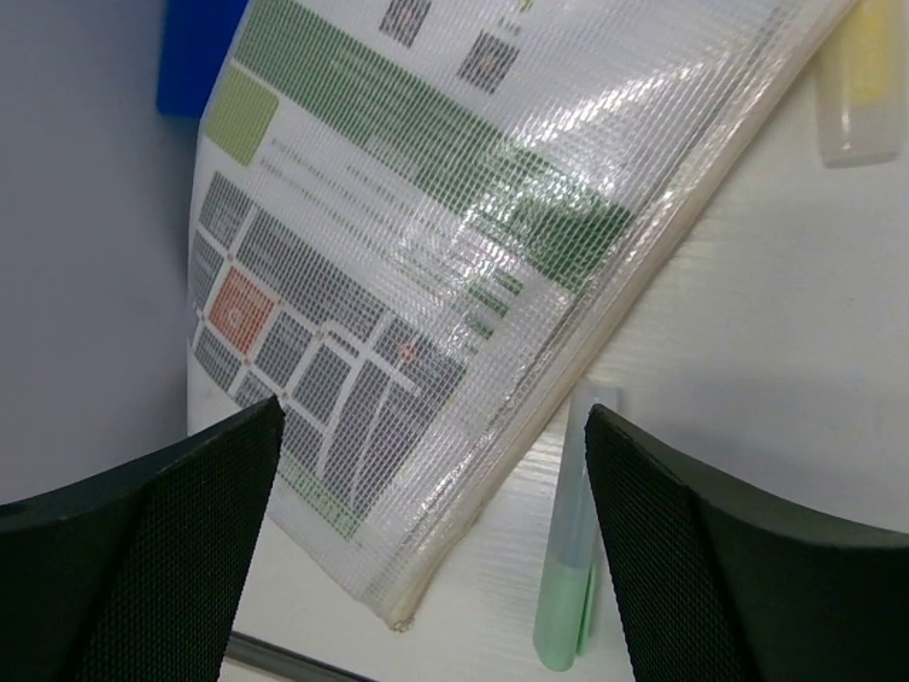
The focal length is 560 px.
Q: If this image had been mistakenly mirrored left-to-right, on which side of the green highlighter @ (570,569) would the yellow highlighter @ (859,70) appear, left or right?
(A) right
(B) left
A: B
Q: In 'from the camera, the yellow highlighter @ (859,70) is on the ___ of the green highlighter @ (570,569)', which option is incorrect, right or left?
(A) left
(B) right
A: A
